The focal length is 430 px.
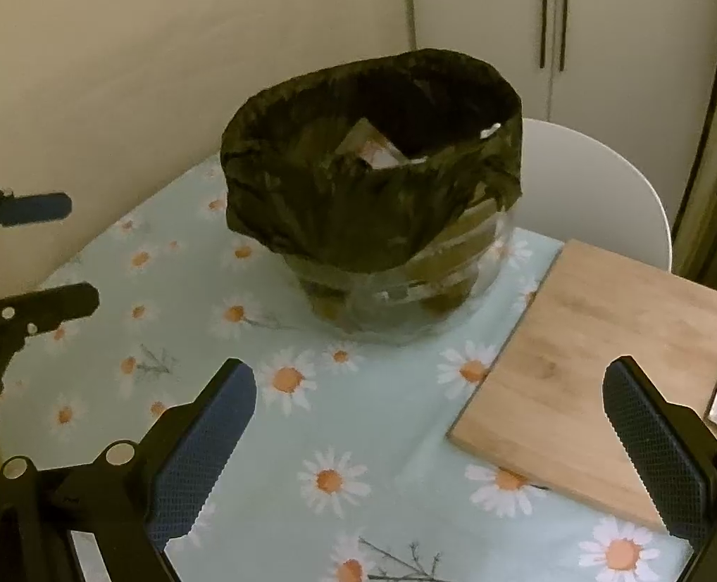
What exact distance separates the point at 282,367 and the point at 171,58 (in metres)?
0.560

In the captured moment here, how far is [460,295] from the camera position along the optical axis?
34.2cm

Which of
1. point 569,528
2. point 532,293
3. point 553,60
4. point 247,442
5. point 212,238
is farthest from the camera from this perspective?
point 553,60

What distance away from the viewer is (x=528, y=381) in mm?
316

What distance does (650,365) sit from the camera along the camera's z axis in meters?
0.295

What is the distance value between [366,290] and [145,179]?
1.786ft

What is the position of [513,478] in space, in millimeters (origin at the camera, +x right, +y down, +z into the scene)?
(107, 140, 281)

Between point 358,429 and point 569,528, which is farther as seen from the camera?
point 358,429

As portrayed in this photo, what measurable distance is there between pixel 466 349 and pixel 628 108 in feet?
3.630

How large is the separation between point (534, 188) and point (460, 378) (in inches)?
10.88

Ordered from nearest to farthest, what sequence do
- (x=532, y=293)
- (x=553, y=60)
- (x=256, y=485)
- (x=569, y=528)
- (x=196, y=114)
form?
(x=569, y=528)
(x=256, y=485)
(x=532, y=293)
(x=196, y=114)
(x=553, y=60)

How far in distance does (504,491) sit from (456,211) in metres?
0.201

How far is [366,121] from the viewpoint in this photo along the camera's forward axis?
42.9cm

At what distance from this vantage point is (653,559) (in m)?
0.207

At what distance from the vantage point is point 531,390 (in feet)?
1.018

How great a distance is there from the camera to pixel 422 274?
0.996ft

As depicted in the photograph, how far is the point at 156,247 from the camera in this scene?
1.799ft

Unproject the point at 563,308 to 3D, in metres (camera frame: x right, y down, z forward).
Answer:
(0.181, 0.019, 0.356)

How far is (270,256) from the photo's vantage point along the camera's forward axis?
496 millimetres

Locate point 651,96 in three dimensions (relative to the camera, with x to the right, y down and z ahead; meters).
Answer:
(0.826, -0.546, 0.934)

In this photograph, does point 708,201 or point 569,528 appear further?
point 708,201

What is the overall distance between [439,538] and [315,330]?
22.1 centimetres

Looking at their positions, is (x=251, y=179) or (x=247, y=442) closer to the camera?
(x=251, y=179)
